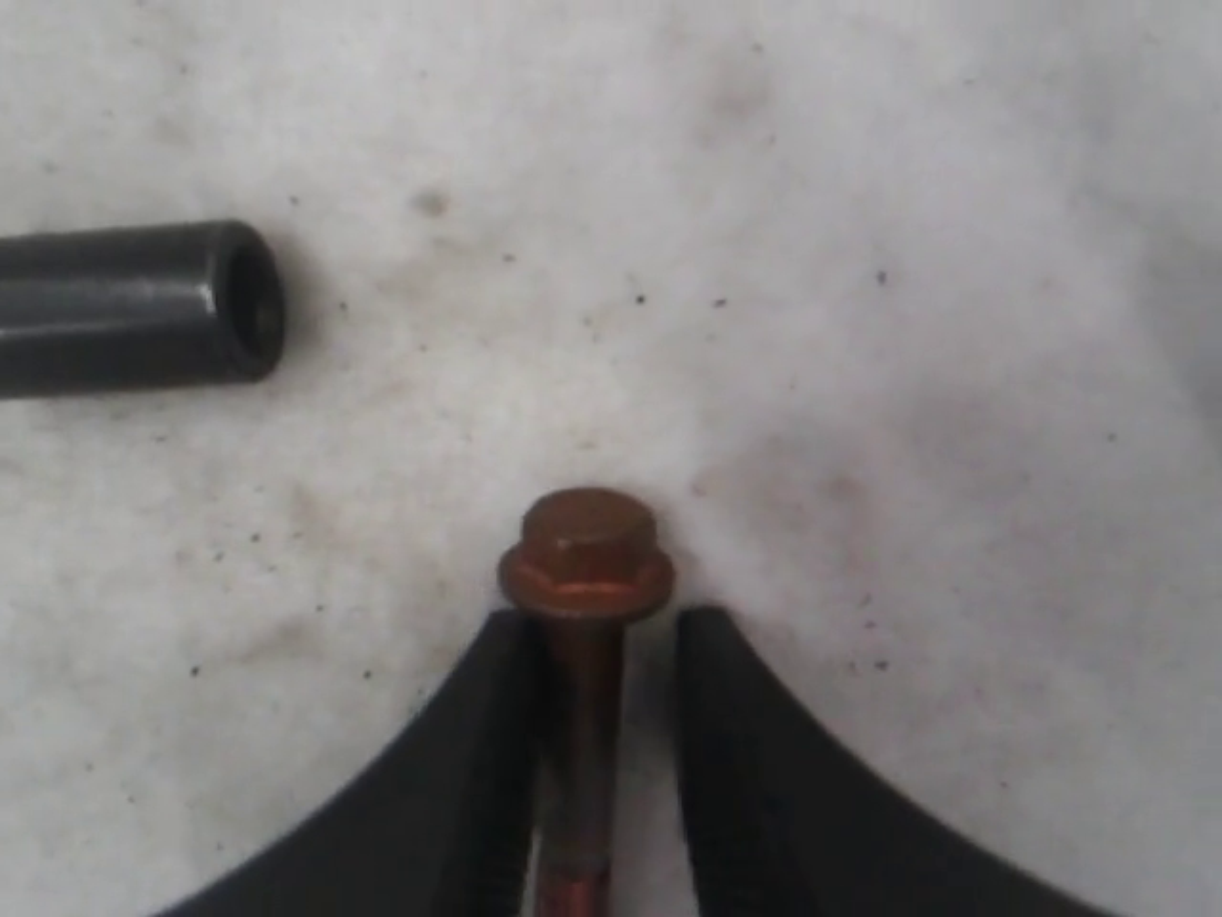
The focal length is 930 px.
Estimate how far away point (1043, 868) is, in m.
0.125
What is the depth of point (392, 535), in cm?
11.4
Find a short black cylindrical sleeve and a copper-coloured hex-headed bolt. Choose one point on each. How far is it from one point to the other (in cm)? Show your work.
Short black cylindrical sleeve: pixel (134, 306), depth ≈ 9.3 cm
Copper-coloured hex-headed bolt: pixel (585, 574), depth ≈ 9.9 cm
Offset in the image plane ≈ 5.2 cm
Depth offset = 9.9 - 9.3 = 0.6 cm
Total distance = √(offset in the image plane² + depth offset²) = √(5.2² + 0.6²) = 5.2 cm
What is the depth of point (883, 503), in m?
0.113
